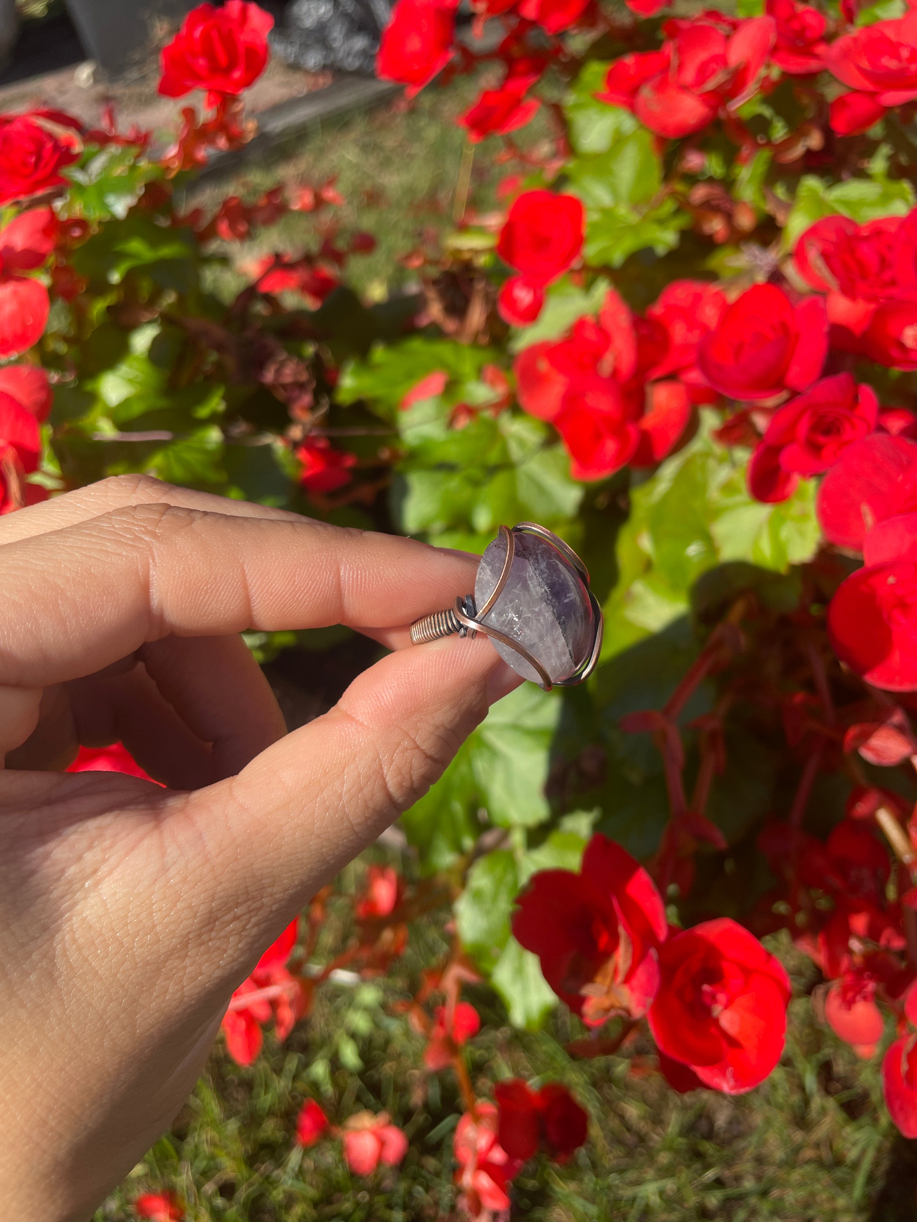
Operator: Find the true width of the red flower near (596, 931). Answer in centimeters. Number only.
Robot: 5
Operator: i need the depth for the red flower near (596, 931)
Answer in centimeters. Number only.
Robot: 36
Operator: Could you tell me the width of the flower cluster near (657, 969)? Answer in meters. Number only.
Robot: 0.09
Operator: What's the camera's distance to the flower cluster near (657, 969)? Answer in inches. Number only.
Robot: 13
